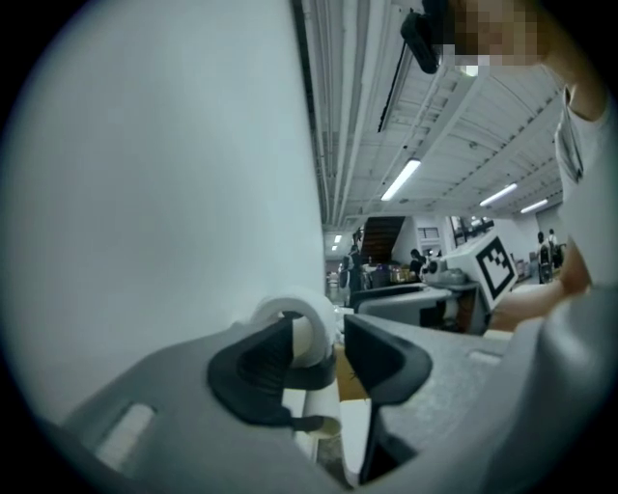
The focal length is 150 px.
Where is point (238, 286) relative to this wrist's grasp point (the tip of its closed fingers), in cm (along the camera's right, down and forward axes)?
(-7.8, -1.5, 1.9)

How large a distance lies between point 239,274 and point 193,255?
58 millimetres

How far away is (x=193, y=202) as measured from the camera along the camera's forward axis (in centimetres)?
7.8

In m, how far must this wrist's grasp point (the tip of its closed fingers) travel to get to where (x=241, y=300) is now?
0.080

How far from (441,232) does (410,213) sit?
101.2 cm

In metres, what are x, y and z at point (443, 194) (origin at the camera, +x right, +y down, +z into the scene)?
(3.011, -1.191, 2.591)

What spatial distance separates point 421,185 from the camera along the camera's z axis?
2.416m

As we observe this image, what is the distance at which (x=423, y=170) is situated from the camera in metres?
2.013

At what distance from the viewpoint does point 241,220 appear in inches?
5.50

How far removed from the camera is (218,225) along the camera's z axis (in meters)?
0.104

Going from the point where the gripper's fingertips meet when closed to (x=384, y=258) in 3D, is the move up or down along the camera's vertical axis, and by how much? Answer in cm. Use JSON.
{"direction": "down", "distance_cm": 25.3}

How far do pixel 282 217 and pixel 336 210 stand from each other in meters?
2.803

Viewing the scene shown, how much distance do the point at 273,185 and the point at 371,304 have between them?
0.232 meters

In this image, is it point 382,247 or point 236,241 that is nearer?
point 236,241

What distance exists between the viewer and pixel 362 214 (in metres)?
3.331

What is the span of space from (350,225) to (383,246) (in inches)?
40.55

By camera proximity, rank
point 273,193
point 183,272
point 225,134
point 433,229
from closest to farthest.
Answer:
point 183,272 → point 225,134 → point 273,193 → point 433,229

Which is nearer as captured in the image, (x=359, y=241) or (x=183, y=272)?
(x=183, y=272)

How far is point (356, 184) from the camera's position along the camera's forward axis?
2.595 m

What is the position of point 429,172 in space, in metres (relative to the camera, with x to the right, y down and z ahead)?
(2.079, -1.322, 2.037)

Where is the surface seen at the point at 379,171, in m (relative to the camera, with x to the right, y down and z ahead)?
(1.146, -1.278, 2.205)

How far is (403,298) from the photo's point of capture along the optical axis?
0.127 m

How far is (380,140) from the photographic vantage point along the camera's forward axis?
1607mm

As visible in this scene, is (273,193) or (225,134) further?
(273,193)

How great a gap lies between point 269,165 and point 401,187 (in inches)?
123.22

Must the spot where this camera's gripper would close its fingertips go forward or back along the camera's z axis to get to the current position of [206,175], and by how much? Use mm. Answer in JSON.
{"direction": "back", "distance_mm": 23}

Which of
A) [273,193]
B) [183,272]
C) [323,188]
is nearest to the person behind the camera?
[183,272]
